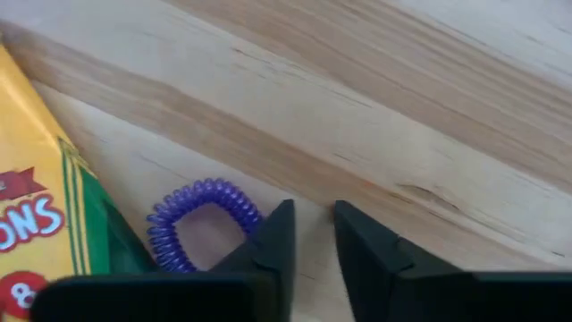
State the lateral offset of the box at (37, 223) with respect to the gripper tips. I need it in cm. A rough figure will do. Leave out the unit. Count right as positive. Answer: -10
